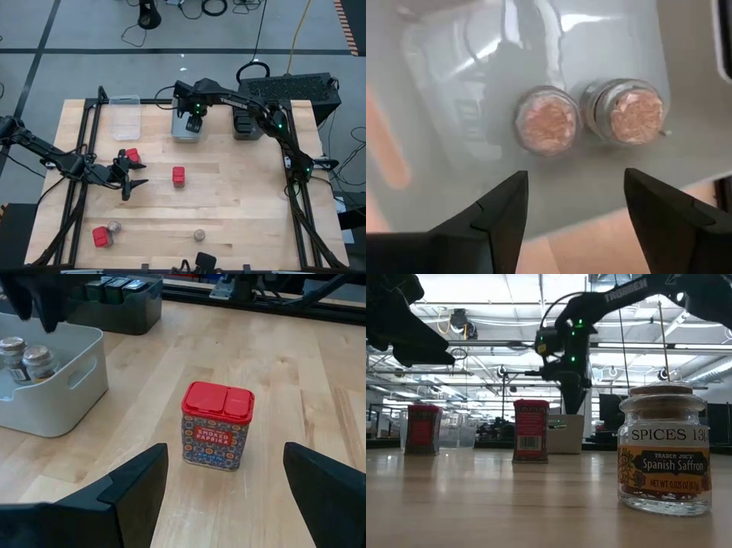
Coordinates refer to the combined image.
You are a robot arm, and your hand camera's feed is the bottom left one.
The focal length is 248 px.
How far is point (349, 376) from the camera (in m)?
0.420
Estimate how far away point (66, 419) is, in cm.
28.4
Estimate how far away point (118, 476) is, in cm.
7.3
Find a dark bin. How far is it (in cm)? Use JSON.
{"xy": [126, 318], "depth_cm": 46.8}
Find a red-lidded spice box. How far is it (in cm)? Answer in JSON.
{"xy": [217, 427], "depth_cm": 22.9}
